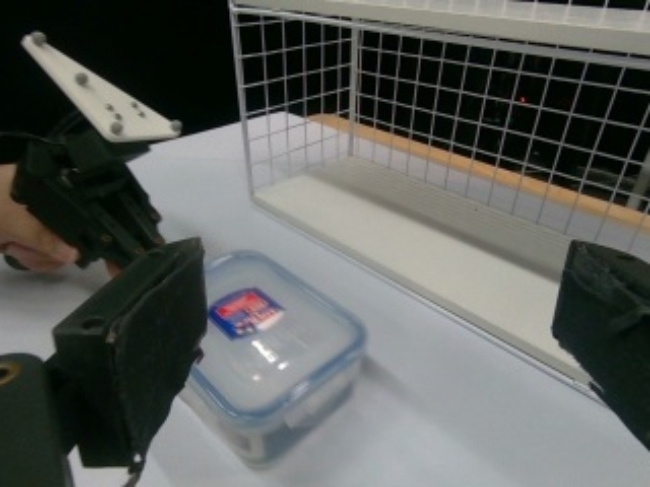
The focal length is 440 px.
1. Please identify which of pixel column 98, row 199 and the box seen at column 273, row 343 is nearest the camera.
The box seen at column 273, row 343
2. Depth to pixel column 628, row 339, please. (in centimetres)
7.3 centimetres
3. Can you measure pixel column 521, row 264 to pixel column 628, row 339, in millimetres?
304 millimetres
